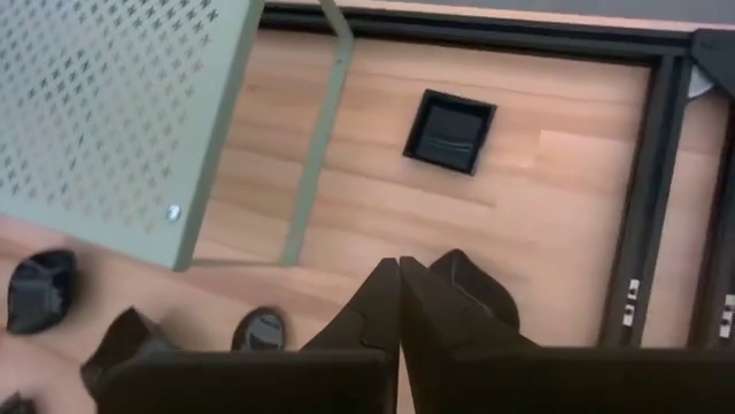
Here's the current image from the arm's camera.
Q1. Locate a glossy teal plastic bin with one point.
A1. No glossy teal plastic bin in this image.

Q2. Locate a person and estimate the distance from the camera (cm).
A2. No person in this image.

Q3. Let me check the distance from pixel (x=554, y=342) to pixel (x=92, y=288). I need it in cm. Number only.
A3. 45.2

